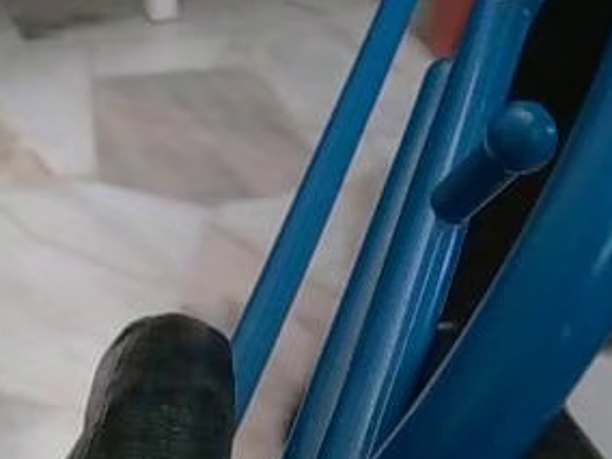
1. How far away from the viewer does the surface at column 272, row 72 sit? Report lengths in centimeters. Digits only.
118.4
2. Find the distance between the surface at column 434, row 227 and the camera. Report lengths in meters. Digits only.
0.113
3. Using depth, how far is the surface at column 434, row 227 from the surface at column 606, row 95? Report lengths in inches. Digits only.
1.9
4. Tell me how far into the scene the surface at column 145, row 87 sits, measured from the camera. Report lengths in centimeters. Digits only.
113.8
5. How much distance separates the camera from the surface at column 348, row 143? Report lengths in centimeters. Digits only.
17.7
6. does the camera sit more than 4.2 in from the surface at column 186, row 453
No
